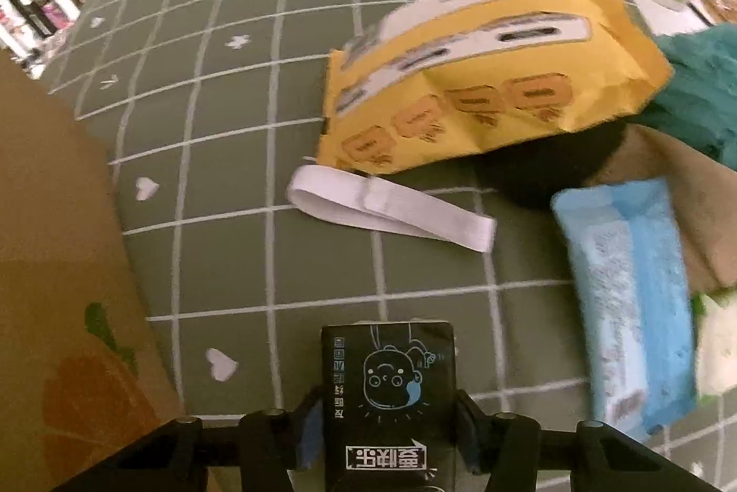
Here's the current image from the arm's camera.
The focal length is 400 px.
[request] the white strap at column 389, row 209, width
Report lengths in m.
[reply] 0.021 m
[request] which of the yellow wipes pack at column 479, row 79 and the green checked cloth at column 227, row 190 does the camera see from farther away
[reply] The green checked cloth
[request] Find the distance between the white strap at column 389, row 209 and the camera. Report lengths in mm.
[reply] 154 mm
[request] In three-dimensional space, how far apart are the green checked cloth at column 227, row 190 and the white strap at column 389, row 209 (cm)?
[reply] 7.7 cm
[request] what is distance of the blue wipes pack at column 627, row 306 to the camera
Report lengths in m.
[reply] 0.143 m
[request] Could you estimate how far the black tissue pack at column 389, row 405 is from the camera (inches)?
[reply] 4.9 in
